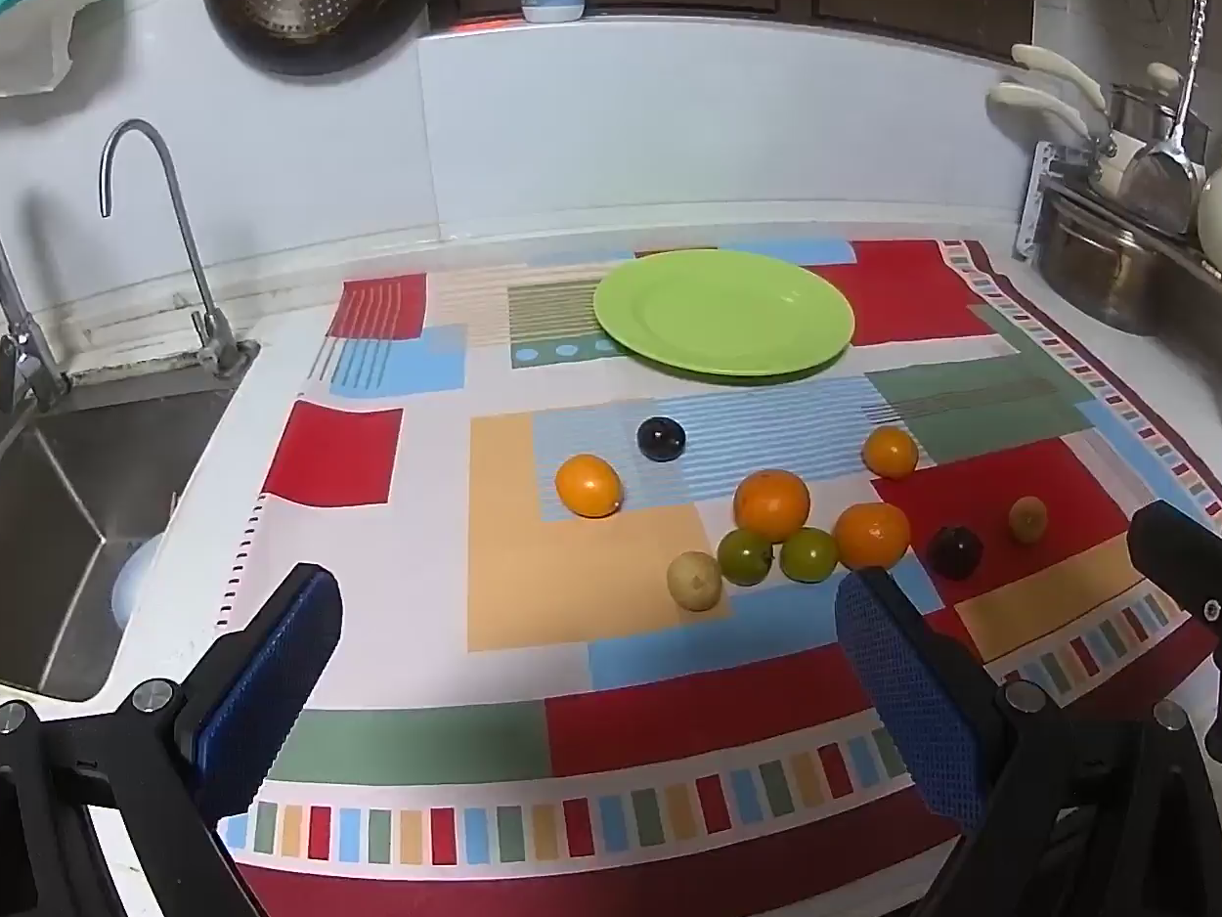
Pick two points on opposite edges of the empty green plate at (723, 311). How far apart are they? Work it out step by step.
Actual size ≈ 21.7 cm
Edges: (594, 298), (855, 329)
Apparent size = sqrt((855 - 594)^2 + (329 - 298)^2) = 263 px
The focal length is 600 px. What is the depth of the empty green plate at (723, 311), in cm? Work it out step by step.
Distance from the camera = focal length * actual size / apparent size = 600 * 21.7 / 263 = 49.5 cm
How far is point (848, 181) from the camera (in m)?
0.58
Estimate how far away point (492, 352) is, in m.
0.47
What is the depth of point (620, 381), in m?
0.43
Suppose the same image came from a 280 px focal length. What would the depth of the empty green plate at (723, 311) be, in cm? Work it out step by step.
Distance from the camera = focal length * actual size / apparent size = 280 * 21.7 / 263 = 23.1 cm
